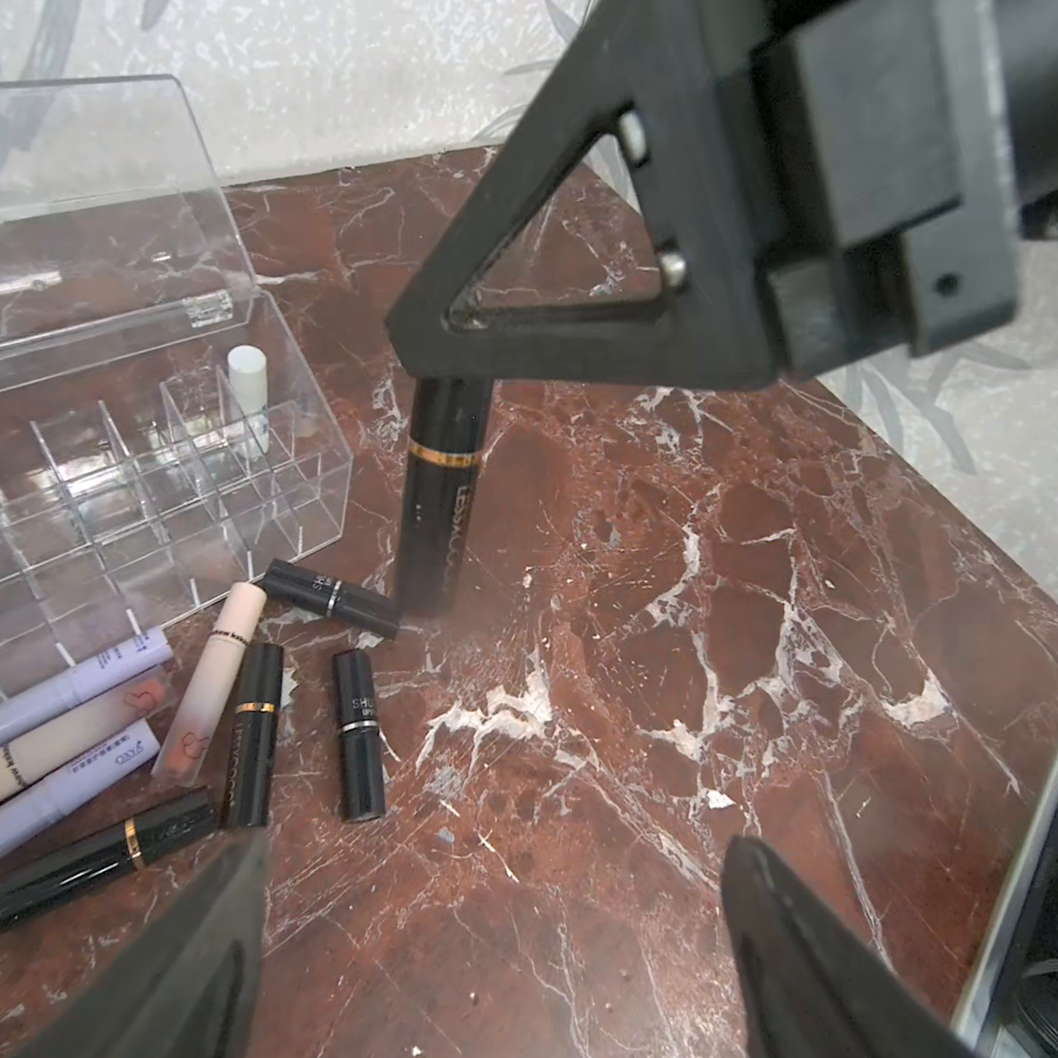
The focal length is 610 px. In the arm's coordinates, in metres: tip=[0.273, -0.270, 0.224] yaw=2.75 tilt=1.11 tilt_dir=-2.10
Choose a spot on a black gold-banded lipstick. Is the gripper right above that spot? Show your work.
Black gold-banded lipstick: at (129, 844)
Where the gripper would land: (354, 950)
Offset right in the picture: about -0.096 m
Offset up in the picture: about 0.032 m
Picture right, in the arm's axes = (cos(yaw), sin(yaw)) = (cos(2.75), sin(2.75)) = (-0.924, 0.382)
Picture up, in the arm's axes = (-sin(yaw), cos(yaw)) = (-0.382, -0.924)
Move = offset right * picture right + offset up * picture up = -0.096 * (-0.924, 0.382) + 0.032 * (-0.382, -0.924) = (0.076, -0.066) m
New position = tip + move = (0.273, -0.270) + (0.076, -0.066) = (0.349, -0.336) m
Distance to move = sqrt(0.076^2 + (-0.066)^2) = 0.101 m
Lined up (within 0.02 m)? 0.101 >= 0.02, so no
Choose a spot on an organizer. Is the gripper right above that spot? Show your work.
Organizer: at (57, 362)
Where the gripper would land: (354, 950)
Offset right in the picture: about -0.166 m
Offset up in the picture: about 0.199 m
Picture right, in the arm's axes = (cos(yaw), sin(yaw)) = (cos(2.75), sin(2.75)) = (-0.924, 0.382)
Picture up, in the arm's axes = (-sin(yaw), cos(yaw)) = (-0.382, -0.924)
Move = offset right * picture right + offset up * picture up = -0.166 * (-0.924, 0.382) + 0.199 * (-0.382, -0.924) = (0.077, -0.247) m
New position = tip + move = (0.273, -0.270) + (0.077, -0.247) = (0.350, -0.517) m
Distance to move = sqrt(0.077^2 + (-0.247)^2) = 0.259 m
Lined up (within 0.02 m)? 0.259 >= 0.02, so no
